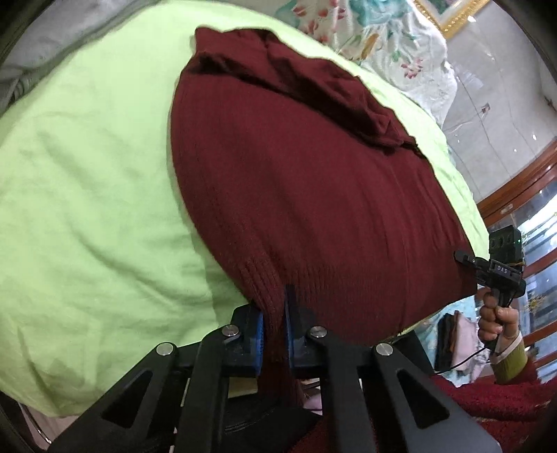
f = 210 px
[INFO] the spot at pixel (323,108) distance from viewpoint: 10in
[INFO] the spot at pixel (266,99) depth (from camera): 8in
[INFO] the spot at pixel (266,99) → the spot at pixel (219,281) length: 8in
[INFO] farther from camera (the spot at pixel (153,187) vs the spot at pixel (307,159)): the spot at pixel (307,159)
